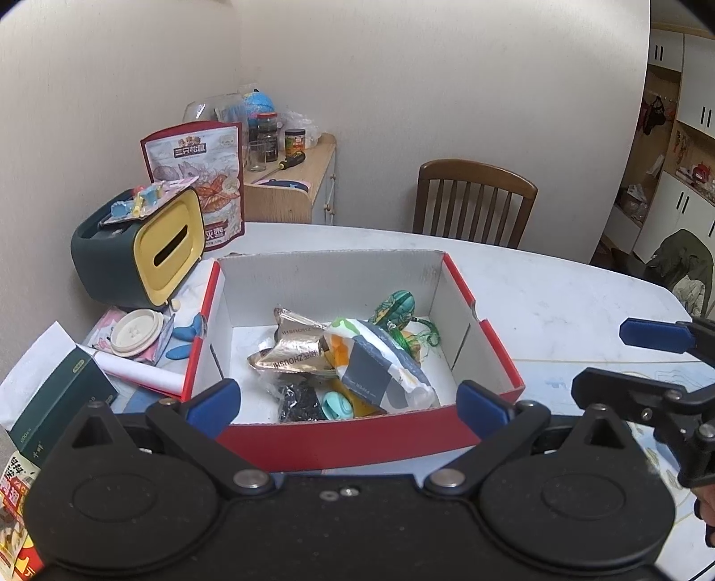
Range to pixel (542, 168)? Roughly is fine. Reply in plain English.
Roughly 1075 millimeters from the viewpoint.
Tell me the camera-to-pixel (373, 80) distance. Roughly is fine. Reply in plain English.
Estimated at 937 millimeters.
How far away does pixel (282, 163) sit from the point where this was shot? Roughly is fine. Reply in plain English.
The depth is 821 millimeters.
